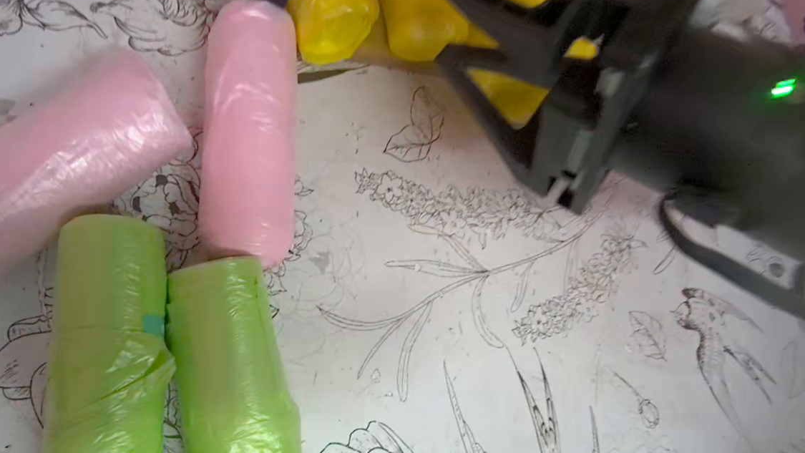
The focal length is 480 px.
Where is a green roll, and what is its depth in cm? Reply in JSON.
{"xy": [240, 414], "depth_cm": 22.3}
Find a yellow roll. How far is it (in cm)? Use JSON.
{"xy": [335, 8], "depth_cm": 28.0}
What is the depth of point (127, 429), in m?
0.205
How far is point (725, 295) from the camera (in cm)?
45.0
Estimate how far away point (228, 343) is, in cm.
22.8
